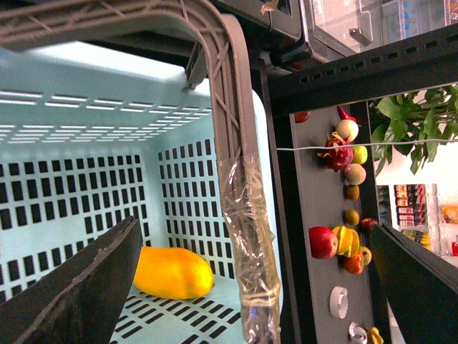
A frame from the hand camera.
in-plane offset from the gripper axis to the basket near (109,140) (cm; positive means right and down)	-16.3, 7.6
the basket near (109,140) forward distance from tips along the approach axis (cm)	26.0
